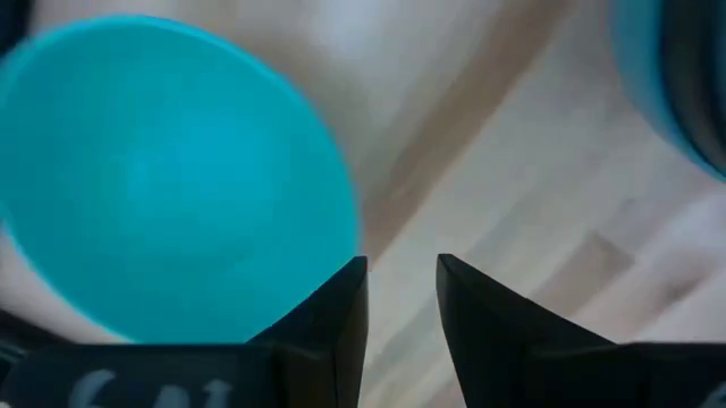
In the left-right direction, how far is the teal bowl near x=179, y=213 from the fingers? 111mm to the left
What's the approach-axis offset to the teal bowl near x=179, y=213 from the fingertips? 88mm
